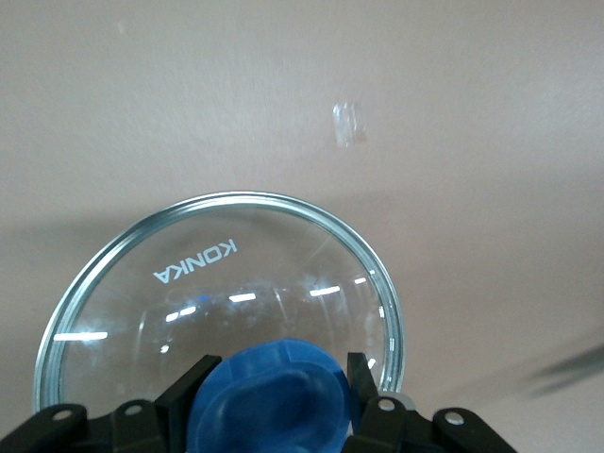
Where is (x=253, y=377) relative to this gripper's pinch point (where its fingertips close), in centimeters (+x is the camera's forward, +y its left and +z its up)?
(-3.0, 0.9, 0.8)

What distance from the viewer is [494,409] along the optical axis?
1.142 ft

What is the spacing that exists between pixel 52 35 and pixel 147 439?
0.803 ft

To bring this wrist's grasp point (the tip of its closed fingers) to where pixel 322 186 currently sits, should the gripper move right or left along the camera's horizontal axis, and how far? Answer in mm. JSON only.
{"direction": "right", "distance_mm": 23}

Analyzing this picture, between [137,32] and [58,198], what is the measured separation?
0.12m

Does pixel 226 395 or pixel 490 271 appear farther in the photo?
pixel 490 271

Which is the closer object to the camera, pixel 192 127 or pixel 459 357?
pixel 192 127

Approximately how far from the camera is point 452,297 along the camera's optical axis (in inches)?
12.48

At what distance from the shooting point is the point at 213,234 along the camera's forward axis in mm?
265

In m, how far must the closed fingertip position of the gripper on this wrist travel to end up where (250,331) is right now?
0.12

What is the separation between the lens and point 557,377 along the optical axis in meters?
0.36

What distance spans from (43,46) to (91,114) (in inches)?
1.78

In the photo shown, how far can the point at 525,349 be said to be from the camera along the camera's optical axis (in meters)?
0.34

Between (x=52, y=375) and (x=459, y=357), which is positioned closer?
(x=52, y=375)

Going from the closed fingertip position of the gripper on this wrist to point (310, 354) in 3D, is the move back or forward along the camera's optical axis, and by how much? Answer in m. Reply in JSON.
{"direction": "back", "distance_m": 0.020}

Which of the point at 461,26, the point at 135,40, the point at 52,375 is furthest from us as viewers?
the point at 461,26

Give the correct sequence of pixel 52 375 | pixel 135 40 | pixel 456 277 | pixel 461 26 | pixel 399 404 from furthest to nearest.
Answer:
pixel 456 277, pixel 461 26, pixel 135 40, pixel 52 375, pixel 399 404

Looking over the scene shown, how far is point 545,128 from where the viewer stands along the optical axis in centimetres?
31.0

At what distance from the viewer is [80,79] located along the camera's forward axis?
9.01 inches

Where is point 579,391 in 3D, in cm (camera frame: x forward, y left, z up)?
(36.9, -28.0, -16.3)

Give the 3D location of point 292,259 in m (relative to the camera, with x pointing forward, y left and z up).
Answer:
(0.281, 0.010, -0.022)

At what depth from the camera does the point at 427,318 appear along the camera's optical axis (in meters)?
0.32

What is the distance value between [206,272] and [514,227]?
264mm

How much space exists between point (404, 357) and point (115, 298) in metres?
0.20

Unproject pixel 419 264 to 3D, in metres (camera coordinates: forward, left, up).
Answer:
(0.304, -0.095, -0.028)

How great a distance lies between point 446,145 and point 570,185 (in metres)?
0.13

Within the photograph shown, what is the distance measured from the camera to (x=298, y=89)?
259 millimetres
